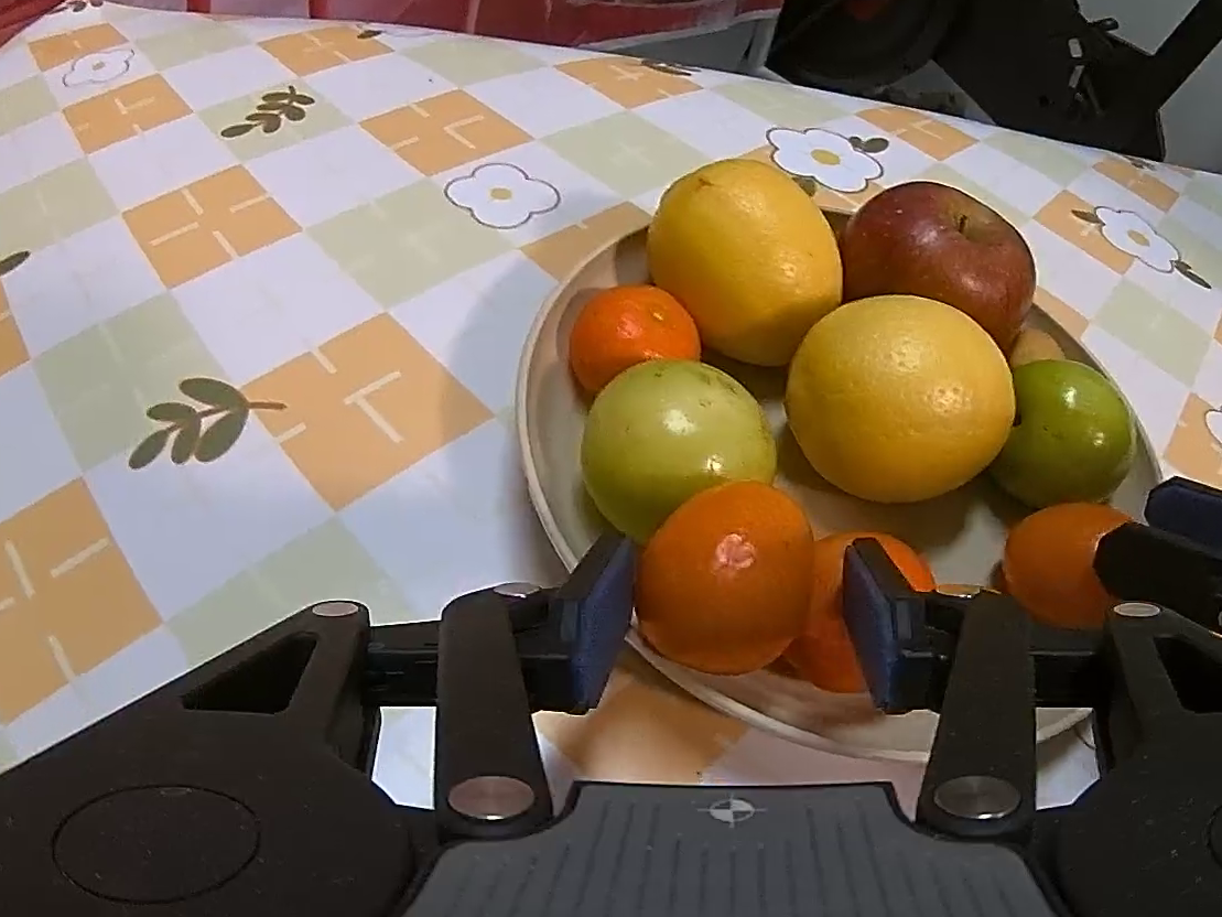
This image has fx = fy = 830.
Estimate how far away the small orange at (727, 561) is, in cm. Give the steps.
Actual size ≈ 3.9 cm
Opposite edges: (714, 672), (737, 482)
Size in pixels = √((737 − 714)² + (672 − 482)²) = 191 px
Depth = focal length × actual size ÷ size in pixels = 830 × 3.9 ÷ 191 = 16.9 cm
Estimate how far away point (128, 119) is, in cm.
28.3
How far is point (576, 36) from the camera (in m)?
0.995
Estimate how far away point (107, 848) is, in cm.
4.4
